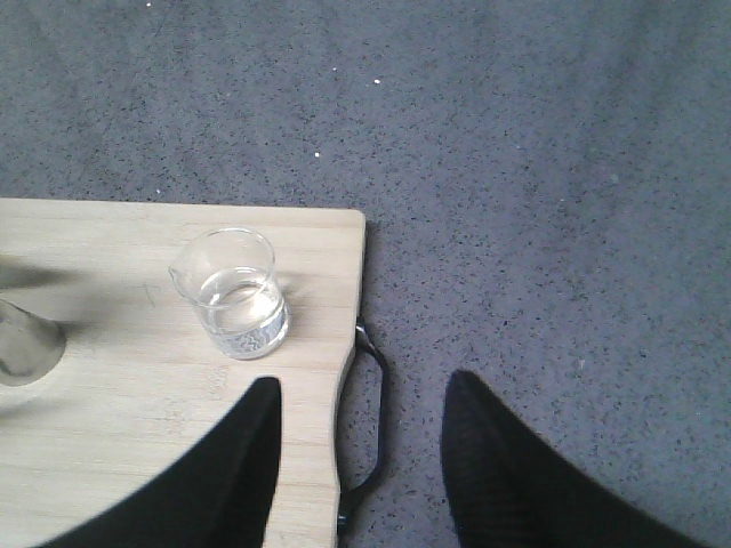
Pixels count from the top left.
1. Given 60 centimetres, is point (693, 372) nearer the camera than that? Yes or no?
yes
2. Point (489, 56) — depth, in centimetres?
50.3 centimetres
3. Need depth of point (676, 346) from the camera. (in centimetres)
32.3 centimetres
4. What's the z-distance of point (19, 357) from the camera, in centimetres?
29.6 centimetres
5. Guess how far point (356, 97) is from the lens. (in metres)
0.475 metres
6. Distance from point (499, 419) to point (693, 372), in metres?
0.272 metres
